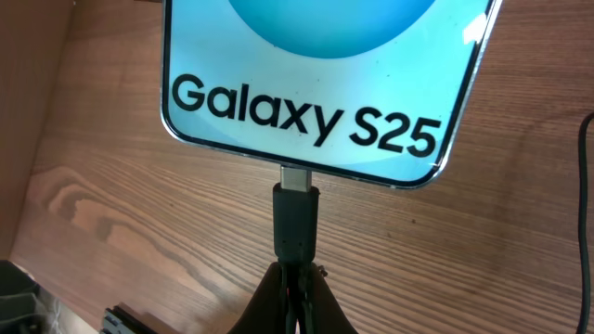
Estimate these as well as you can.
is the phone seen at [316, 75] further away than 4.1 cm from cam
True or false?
True.

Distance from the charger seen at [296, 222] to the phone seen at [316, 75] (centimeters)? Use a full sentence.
The 3D distance between the phone seen at [316, 75] and the charger seen at [296, 222] comes to 4.1 cm.

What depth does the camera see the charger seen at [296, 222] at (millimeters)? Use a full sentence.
Looking through the camera, the charger seen at [296, 222] is about 85 mm away.

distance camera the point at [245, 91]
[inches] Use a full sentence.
From where the picture was taken, the point at [245, 91] is about 2.8 in away.

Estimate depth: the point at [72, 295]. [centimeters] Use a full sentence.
In this image, the depth of the point at [72, 295] is roughly 53.8 cm.

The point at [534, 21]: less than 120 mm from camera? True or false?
False.

